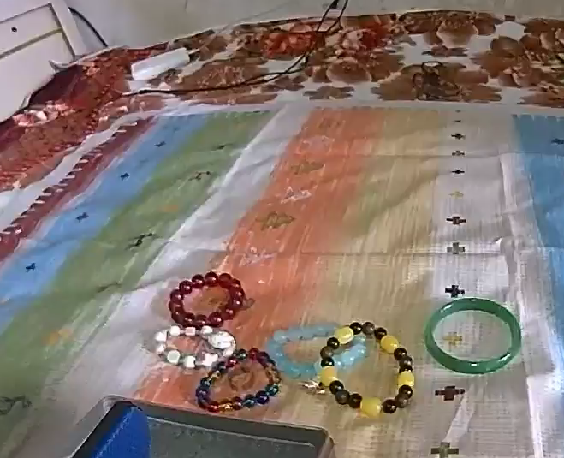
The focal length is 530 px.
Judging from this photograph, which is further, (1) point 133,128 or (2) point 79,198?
(1) point 133,128

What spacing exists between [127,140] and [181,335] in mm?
541

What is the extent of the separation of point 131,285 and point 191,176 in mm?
241

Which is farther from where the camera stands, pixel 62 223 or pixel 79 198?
pixel 79 198

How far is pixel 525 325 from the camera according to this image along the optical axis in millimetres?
374

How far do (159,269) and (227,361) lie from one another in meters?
0.16

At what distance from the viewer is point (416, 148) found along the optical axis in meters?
0.68

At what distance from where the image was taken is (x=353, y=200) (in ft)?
1.92

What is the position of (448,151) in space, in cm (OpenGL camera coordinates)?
(21.5, 10.5, -66.3)

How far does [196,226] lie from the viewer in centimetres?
58.9

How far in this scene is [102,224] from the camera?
63.2cm

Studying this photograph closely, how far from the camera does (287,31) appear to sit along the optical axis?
46.28 inches

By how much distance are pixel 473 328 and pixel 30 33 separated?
1338 millimetres

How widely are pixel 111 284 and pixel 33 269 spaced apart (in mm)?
131

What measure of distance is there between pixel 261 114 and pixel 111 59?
0.60m

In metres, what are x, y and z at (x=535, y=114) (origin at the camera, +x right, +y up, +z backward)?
(0.394, 0.189, -0.752)

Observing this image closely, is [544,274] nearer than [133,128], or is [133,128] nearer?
[544,274]

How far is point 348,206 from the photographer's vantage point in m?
0.57

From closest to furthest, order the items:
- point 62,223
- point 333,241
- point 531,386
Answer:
point 531,386 < point 333,241 < point 62,223

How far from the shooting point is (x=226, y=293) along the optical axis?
478 mm

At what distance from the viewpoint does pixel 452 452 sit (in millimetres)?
279

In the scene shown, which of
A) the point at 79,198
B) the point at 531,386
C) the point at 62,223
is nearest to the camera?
the point at 531,386

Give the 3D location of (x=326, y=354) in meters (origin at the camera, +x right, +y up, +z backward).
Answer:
(0.031, -0.091, -0.374)
